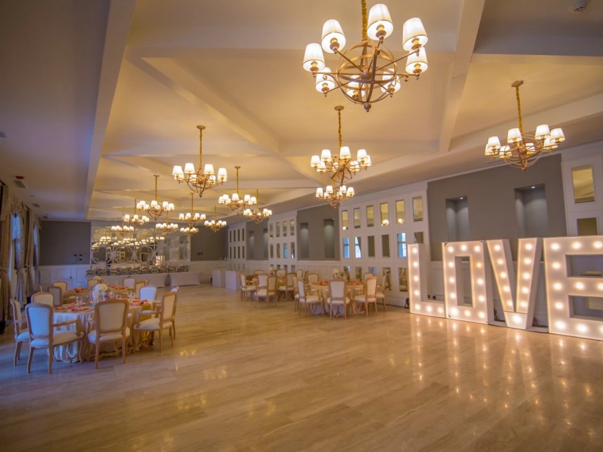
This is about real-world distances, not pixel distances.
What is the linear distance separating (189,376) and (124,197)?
1050 centimetres

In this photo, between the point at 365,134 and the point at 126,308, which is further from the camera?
the point at 365,134

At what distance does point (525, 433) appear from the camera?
2774mm

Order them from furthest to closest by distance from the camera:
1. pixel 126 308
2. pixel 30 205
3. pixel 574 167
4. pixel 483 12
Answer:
pixel 30 205 > pixel 574 167 > pixel 126 308 > pixel 483 12

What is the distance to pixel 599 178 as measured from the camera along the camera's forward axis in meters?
5.92

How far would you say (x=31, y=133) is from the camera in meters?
5.32

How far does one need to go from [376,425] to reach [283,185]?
293 inches

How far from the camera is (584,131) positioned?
5.48 m

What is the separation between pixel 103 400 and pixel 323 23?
4585 millimetres

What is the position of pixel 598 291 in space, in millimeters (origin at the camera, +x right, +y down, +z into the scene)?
(4939, 1097, 5389)

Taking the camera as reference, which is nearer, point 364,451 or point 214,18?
point 364,451

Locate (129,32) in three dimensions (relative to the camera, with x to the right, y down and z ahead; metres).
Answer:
(-1.55, -1.76, 3.11)

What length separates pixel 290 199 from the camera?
11.7m

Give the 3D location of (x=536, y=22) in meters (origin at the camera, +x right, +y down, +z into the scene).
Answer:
(2.31, -1.99, 3.20)

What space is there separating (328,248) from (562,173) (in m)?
7.94

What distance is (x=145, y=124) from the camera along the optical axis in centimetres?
564

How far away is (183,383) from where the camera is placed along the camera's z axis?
421 cm

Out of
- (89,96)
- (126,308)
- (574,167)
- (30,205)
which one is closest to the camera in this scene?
(89,96)

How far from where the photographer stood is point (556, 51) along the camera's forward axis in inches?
133

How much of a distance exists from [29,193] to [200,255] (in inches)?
413

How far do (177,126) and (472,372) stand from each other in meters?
5.76

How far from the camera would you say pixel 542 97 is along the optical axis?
4.79 metres
